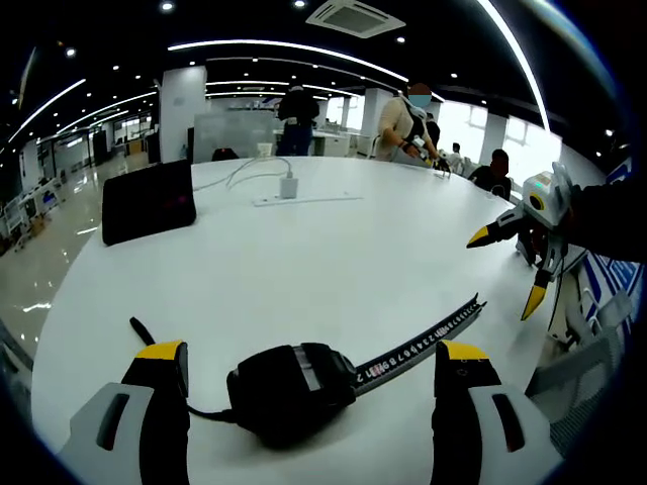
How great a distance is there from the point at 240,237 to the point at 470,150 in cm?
591.5

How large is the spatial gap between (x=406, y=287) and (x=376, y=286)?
0.050 m

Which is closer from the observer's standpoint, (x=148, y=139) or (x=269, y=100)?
(x=148, y=139)

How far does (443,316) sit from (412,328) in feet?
0.194

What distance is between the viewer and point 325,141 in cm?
321.8

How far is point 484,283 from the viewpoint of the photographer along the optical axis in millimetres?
320

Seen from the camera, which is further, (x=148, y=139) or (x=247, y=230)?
(x=148, y=139)

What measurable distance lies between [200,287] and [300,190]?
43.1 centimetres

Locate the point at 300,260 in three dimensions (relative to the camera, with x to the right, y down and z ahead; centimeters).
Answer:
(-2.8, 2.2, 33.4)

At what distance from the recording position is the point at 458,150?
3.919 metres

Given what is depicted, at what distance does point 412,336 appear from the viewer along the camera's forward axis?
0.737ft

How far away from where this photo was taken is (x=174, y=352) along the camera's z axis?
0.077 meters

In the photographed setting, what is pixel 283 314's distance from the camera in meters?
0.242

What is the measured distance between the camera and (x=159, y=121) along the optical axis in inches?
123.08

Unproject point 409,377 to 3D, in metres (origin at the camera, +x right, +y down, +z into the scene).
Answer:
(0.096, 0.138, 0.179)

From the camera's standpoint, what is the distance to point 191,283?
0.260 m

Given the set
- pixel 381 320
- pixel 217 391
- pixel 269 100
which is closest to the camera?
pixel 217 391
